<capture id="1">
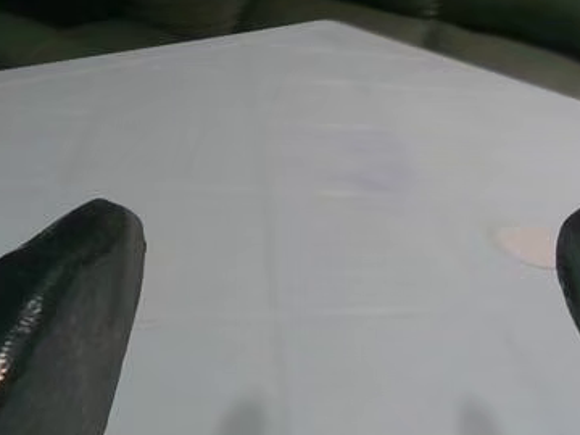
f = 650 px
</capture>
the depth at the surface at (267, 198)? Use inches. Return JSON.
{"answer_in": 14.8}
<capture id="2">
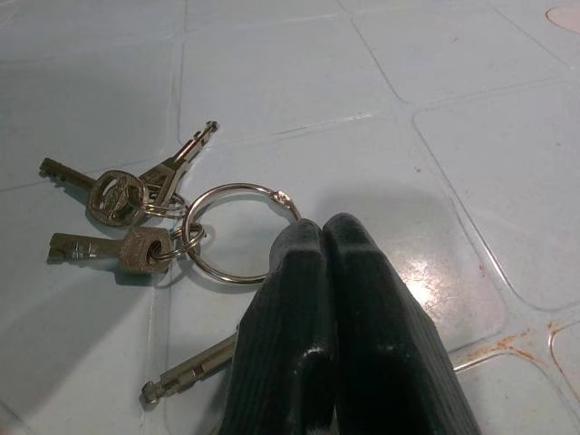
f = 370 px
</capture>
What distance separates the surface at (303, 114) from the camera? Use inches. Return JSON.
{"answer_in": 6.5}
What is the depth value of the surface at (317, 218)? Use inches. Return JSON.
{"answer_in": 4.9}
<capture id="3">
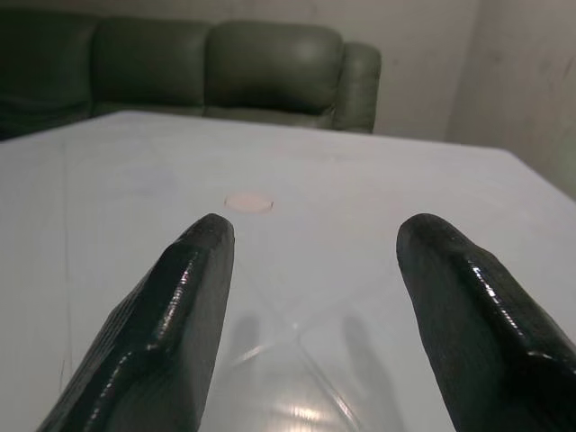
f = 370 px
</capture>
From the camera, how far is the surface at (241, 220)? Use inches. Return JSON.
{"answer_in": 13.1}
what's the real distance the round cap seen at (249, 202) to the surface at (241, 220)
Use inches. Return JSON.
{"answer_in": 1.5}
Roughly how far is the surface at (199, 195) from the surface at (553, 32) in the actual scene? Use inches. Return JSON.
{"answer_in": 40.0}
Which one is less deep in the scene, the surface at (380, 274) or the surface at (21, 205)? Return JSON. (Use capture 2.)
{"answer": "surface at (380, 274)"}
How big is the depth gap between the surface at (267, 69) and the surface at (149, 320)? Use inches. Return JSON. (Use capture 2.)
{"answer_in": 3.4}
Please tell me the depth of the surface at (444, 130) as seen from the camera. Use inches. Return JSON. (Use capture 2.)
{"answer_in": 6.2}
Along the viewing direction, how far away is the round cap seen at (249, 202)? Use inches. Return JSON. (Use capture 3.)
{"answer_in": 14.4}
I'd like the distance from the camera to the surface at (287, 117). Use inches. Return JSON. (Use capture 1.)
{"answer_in": 19.5}
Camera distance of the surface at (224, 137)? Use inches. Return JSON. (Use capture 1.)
{"answer_in": 17.3}
